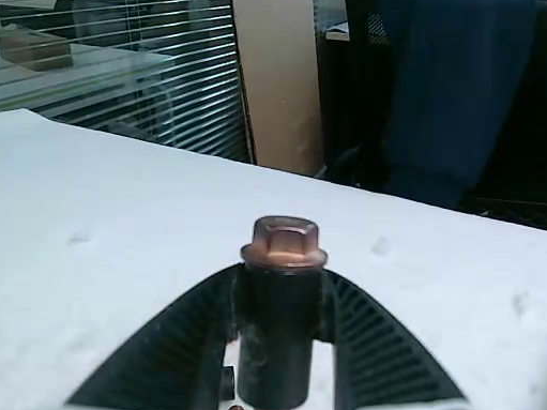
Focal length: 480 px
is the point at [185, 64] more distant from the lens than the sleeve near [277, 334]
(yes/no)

Yes

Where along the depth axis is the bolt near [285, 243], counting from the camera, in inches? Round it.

5

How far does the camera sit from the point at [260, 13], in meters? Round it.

0.85

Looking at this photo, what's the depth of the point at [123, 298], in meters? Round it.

0.31

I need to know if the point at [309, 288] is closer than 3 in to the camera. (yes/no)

No

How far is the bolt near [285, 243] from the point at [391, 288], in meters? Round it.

0.21

